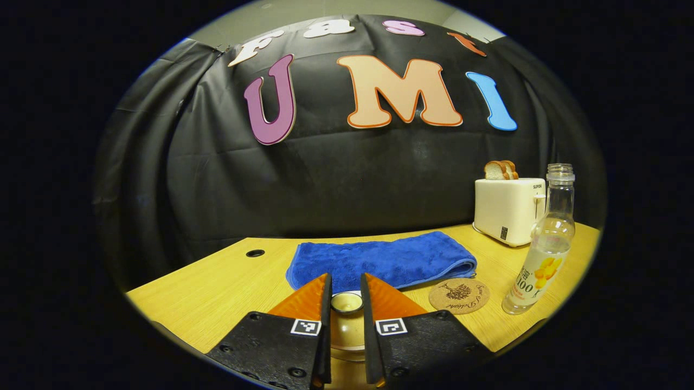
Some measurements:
Distance of the spot at (302, 188) from the lens? No need to be exact. Answer: 50 centimeters
Work out how far the spot at (461, 188) is from the camera's viewpoint. No need to be exact. Answer: 43 centimeters
Is the spot at (251, 154) less than 25 centimeters out from the lens? Answer: Nope
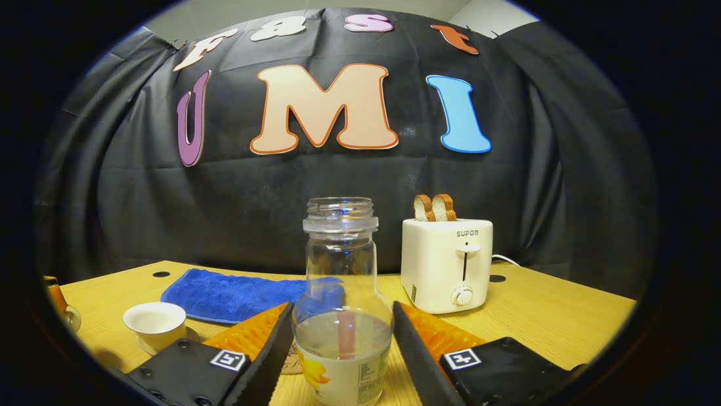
Distance of the spot at (213, 249) from the lens? No need to be exact. Answer: 50 centimeters
Work out how far the spot at (440, 226) is from the camera's viewpoint. No need to be exact. Answer: 31 centimeters
Is the spot at (482, 313) less than 20 centimeters out from the lens? Answer: Nope
